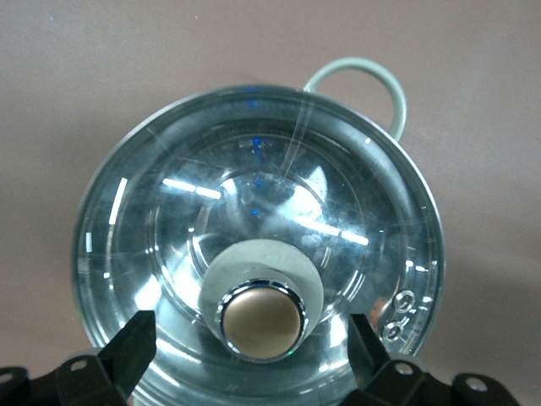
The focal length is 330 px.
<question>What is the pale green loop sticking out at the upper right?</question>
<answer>A pot handle.</answer>
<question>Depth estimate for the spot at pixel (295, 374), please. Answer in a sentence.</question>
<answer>The range from the camera to the spot at pixel (295, 374) is 22.8 centimetres.</answer>
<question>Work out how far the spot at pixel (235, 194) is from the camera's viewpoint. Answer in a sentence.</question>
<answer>The estimated depth of the spot at pixel (235, 194) from the camera is 28.3 centimetres.</answer>
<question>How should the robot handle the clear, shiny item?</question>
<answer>Gently, as it may be breakable glass.</answer>
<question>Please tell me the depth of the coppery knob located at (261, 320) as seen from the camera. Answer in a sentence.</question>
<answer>The coppery knob located at (261, 320) appears at a camera distance of 15.2 centimetres.</answer>
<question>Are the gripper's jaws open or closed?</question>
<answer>The gripper is open, with a wide gap between its two jaws.</answer>
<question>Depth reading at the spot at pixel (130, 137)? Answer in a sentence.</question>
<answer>The distance between the lens and the spot at pixel (130, 137) is 19.1 centimetres.</answer>
